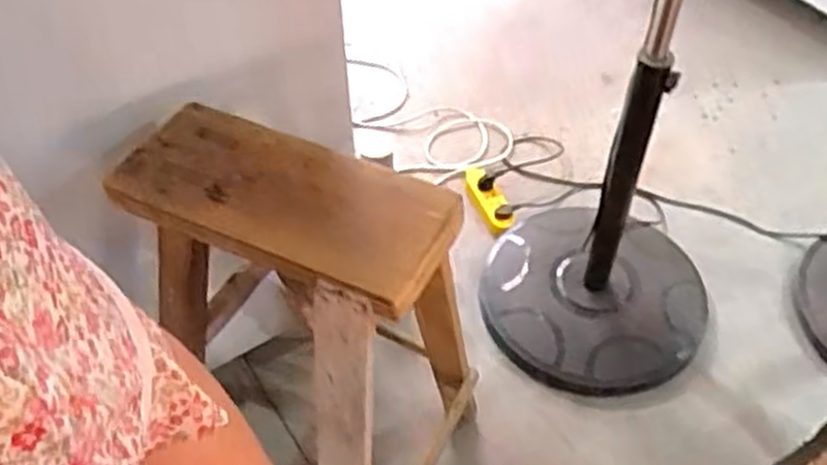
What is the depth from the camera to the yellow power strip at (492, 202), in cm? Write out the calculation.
Edge pixels: (468, 168), (506, 230)
Actual span parallel to the image plane ≈ 15.4 cm
Span in the image = √((506 − 468)² + (230 − 168)²) = 73 px
Focal length ≈ 800 px
Depth = focal length × actual span / span in the image = 800 × 15.4 / 73 = 168.8 cm
